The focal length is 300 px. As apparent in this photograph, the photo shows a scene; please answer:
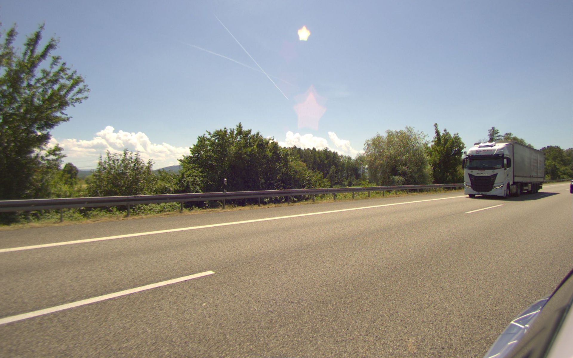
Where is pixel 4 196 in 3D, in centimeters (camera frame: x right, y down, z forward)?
(-967, 68, 1028)

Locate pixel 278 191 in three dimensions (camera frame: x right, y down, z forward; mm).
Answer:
(-210, 769, 15167)

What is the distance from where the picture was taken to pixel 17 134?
1110 centimetres

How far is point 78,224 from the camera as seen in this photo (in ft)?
28.5

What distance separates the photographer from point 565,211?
40.6 ft

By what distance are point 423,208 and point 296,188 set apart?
20.5 feet

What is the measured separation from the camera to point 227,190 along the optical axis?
13.2 m

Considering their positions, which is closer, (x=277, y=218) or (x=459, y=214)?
(x=277, y=218)

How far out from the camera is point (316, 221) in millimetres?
9471

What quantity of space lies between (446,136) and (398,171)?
12.8 meters

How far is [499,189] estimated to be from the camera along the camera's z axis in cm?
2047

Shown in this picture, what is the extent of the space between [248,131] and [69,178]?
879 cm

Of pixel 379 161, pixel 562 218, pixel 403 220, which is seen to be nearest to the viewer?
pixel 403 220

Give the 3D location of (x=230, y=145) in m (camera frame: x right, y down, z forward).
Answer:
(-2.92, -1.62, 16.46)

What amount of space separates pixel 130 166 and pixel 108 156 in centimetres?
152

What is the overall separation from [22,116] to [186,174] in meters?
6.84

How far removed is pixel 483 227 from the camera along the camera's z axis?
8391mm

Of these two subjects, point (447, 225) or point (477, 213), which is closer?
point (447, 225)

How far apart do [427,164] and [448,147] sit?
19.6ft

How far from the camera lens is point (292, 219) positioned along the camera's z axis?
9877mm

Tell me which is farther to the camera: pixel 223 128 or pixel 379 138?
pixel 379 138

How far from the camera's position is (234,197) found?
44.0 feet

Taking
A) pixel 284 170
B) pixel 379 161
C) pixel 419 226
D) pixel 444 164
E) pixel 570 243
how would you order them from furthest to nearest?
pixel 444 164
pixel 379 161
pixel 284 170
pixel 419 226
pixel 570 243
